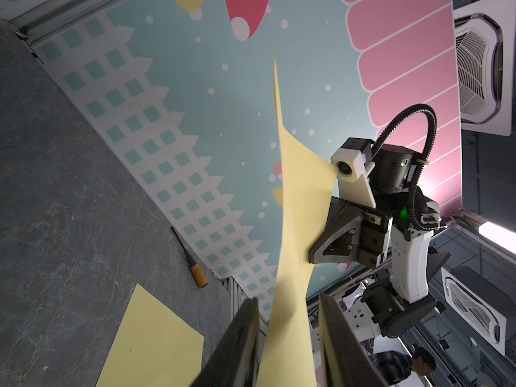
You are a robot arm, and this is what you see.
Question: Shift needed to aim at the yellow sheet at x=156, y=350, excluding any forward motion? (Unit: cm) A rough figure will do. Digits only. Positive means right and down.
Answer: -20, 28

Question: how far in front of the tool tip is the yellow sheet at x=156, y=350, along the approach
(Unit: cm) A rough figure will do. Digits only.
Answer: 13

